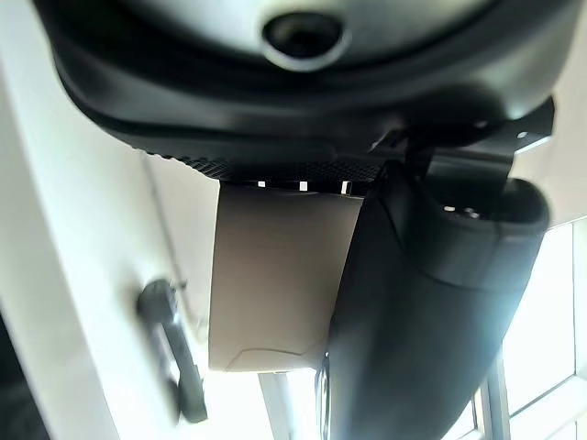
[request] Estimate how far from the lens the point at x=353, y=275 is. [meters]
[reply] It's about 0.069 m away.
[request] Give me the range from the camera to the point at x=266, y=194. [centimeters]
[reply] 9.4 cm, roughly.
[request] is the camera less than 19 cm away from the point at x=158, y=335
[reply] no
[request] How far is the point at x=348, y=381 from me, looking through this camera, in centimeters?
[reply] The depth is 7.3 cm.
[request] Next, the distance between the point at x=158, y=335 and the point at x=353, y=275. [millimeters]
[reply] About 345 mm.
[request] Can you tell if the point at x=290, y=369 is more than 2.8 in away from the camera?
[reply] yes
